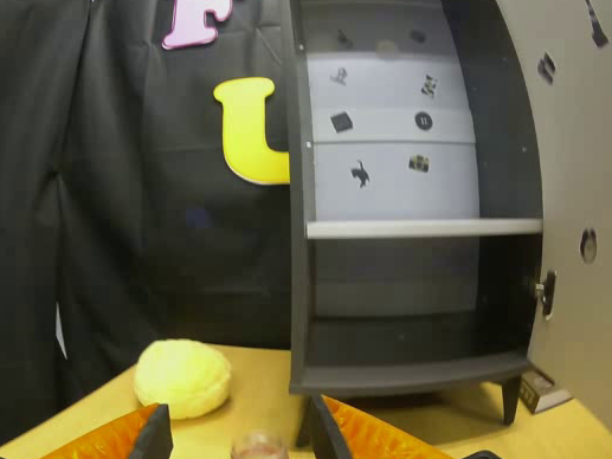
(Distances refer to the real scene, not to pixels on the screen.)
Q1. For the log: distance between point (417, 299) and point (348, 116)? No need to be exact. Tell me briefly.
A1. Straight line: 44 cm.

Q2. point (343, 323) vs point (232, 40), which is further away
Answer in a sentence.
A2. Point (232, 40) is further away.

Q3. Camera-to-point (348, 116) range? No need to be exact. Tell me briefly.
A3. Around 72 cm.

Q4. Along the viewing direction, how far away is point (21, 72)? No need to be exact. Answer in a sentence.
A4. I'd say 81 cm.

